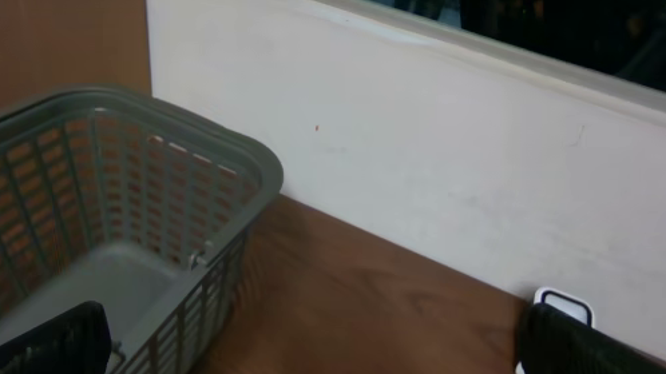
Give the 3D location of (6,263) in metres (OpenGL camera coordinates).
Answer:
(-0.387, -0.091, -0.493)

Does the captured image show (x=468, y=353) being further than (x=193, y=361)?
Yes

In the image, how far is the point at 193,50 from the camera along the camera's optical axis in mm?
737

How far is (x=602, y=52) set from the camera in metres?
0.57

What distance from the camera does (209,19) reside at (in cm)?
69.2

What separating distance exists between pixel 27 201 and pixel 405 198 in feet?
1.78

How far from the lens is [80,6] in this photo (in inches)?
23.49

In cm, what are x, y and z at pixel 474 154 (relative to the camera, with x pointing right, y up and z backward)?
(20.7, 4.9, -65.1)

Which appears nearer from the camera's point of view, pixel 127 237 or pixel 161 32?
pixel 127 237

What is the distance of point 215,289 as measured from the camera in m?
0.44

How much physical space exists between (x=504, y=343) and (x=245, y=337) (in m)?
0.40

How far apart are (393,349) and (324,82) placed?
414 millimetres

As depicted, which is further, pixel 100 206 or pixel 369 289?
pixel 369 289

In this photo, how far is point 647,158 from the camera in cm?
56.5

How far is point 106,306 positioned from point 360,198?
43.4 cm

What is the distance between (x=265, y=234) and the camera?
2.480 feet

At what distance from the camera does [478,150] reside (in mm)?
645

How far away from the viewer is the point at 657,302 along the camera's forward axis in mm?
673

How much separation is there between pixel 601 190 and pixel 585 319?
0.619 feet

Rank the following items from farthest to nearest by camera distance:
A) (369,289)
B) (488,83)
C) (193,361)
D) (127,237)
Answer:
1. (369,289)
2. (127,237)
3. (488,83)
4. (193,361)

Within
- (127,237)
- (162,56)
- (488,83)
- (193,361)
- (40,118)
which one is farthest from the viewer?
(162,56)

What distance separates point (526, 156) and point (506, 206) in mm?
91

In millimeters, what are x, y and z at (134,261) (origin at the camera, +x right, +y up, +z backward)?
(-303, -113, -647)
